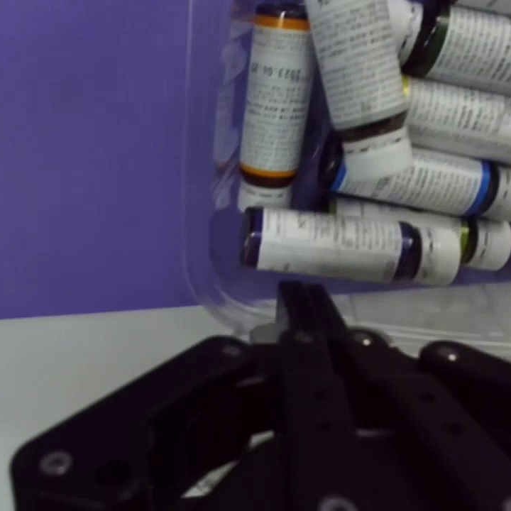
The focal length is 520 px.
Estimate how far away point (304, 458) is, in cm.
7.9
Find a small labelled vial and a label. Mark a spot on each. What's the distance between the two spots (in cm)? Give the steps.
Small labelled vial: at (297, 242), depth: about 18.4 cm
Label: at (351, 22), depth: about 15.0 cm
Difference across the image: about 6.3 cm
Depth difference = 18.4 - 15.0 = 3.4 cm
Straight-line distance = sqrt(difference across the image^2 + depth difference^2) = sqrt(6.3^2 + 3.4^2) = 7.2 cm
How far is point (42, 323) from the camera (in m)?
0.276
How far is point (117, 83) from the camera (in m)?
0.209
